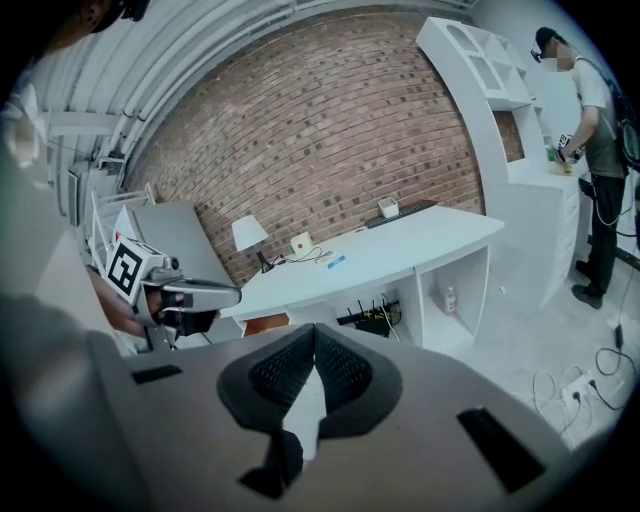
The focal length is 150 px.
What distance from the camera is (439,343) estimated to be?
2.066 feet

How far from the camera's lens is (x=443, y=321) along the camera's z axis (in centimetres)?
72.3

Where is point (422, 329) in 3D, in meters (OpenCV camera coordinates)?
(0.458, 0.340, 0.542)

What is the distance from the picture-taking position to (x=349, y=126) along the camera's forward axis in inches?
30.48

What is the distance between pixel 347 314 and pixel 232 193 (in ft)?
4.242

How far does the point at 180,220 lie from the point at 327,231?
109.0 cm

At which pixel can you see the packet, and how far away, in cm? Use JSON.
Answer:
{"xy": [335, 262], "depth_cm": 60.9}

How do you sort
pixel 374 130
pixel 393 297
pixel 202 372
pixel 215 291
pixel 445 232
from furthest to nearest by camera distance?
pixel 393 297 > pixel 374 130 > pixel 445 232 > pixel 215 291 > pixel 202 372

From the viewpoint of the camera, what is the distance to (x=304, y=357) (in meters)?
0.090

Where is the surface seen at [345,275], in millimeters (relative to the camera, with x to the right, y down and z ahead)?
(93, 80, 499)

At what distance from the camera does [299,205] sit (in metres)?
0.989

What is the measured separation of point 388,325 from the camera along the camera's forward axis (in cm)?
98.1

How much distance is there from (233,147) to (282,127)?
1.287 feet

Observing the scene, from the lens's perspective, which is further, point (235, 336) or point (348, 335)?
point (235, 336)

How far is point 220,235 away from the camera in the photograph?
44.93 inches

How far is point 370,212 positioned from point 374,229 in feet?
0.631

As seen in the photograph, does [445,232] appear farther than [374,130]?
No

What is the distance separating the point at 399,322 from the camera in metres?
0.995
